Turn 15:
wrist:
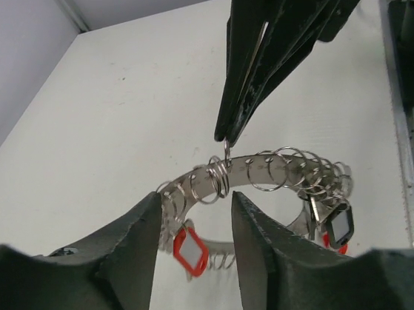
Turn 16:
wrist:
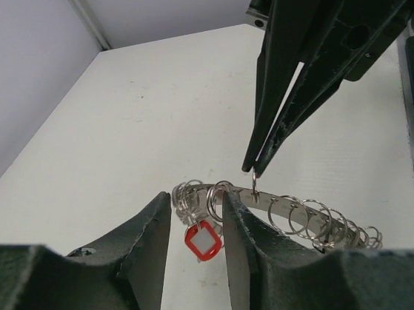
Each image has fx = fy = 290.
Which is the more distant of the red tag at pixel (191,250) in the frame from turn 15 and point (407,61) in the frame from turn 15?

Point (407,61) in the frame from turn 15.

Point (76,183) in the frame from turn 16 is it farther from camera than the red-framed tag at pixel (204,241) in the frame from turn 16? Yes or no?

Yes.

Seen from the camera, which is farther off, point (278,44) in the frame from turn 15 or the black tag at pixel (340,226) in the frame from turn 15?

Farther: the black tag at pixel (340,226) in the frame from turn 15

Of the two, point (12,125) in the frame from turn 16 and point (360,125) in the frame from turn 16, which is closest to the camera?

Point (360,125) in the frame from turn 16.

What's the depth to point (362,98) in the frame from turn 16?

About 16.0 in from the camera.

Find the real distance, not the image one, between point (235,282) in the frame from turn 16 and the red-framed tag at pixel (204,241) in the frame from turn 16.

4.0 in

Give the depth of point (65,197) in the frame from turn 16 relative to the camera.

Close to 18.6 in.

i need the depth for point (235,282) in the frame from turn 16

I'd estimate 3.7 in.

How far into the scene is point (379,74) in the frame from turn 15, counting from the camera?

I'd say 14.7 in.

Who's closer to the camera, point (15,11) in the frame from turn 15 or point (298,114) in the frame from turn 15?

Going with point (298,114) in the frame from turn 15.

